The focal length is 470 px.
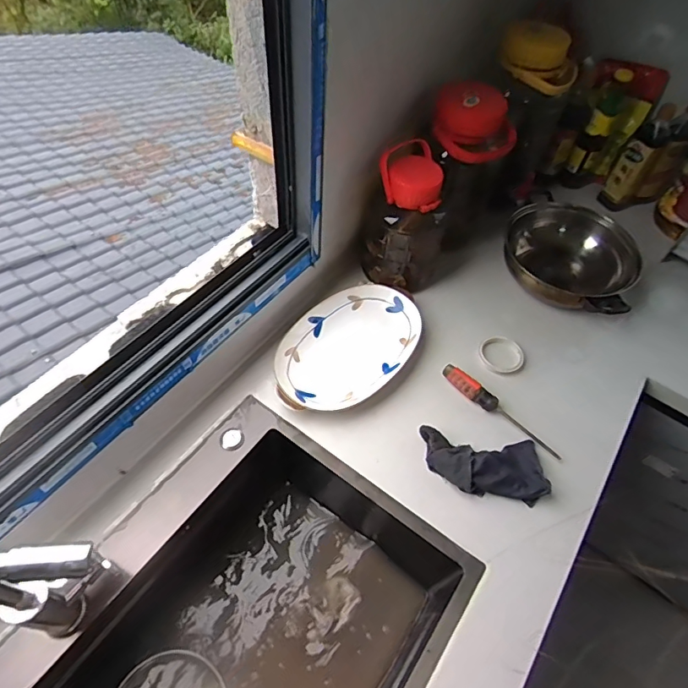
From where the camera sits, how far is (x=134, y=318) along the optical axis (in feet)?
2.546

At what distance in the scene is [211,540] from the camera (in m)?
0.818

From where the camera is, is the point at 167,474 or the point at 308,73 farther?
the point at 167,474

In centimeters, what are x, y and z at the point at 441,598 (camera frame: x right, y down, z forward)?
(15.6, 40.7, 75.5)

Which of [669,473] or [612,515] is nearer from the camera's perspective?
[669,473]

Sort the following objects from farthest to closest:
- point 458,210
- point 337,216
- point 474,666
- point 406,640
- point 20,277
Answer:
1. point 337,216
2. point 458,210
3. point 406,640
4. point 20,277
5. point 474,666

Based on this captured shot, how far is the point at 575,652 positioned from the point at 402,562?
113.6 centimetres

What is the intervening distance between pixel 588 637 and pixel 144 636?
1395mm

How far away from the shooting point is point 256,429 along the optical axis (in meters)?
0.760

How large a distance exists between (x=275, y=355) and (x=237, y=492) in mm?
264

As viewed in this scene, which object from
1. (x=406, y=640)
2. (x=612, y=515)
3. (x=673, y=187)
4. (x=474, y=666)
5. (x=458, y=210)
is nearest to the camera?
(x=474, y=666)

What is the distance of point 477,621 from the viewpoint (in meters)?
0.623

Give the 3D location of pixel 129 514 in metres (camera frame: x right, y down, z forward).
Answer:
(-0.304, 0.242, 0.672)

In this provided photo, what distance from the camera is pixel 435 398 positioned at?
2.684 ft

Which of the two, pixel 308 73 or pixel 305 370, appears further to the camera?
pixel 305 370

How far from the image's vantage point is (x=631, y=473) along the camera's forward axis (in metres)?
1.104

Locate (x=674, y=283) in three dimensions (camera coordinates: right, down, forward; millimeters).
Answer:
(722, -132, 1032)

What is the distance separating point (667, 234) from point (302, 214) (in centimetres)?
87.0

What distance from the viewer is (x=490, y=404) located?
2.598ft

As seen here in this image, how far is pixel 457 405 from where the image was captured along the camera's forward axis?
804 mm

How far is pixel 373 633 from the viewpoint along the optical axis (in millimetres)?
753

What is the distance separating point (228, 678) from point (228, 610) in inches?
3.53

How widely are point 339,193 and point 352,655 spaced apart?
4.641 ft
